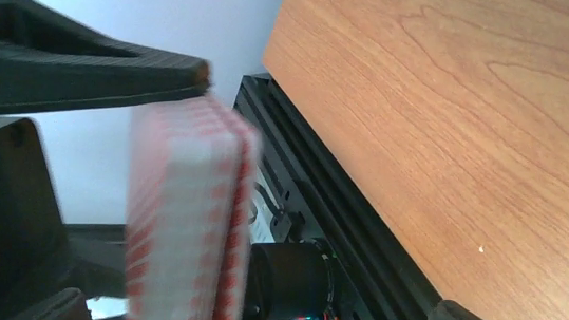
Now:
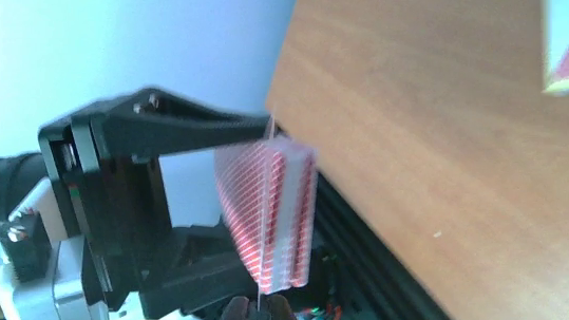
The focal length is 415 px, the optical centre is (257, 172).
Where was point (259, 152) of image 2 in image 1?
moved
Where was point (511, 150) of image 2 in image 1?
out of view
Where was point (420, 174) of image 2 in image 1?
[462, 163]
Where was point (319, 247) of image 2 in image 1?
[317, 241]
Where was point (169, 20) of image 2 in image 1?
out of view
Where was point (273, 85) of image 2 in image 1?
[274, 34]
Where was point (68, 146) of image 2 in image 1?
moved
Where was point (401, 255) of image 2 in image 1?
[425, 266]
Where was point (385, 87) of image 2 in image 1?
[421, 40]
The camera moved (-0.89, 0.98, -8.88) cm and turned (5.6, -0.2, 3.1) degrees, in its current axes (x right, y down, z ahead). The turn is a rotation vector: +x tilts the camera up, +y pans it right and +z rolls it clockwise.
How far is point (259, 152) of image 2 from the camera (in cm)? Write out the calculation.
In image 1: it moved, so can't triangulate
Estimated depth ≈ 18.9 cm
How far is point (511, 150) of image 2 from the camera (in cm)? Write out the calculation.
In image 1: out of view, so can't triangulate
Estimated depth ≈ 26.1 cm
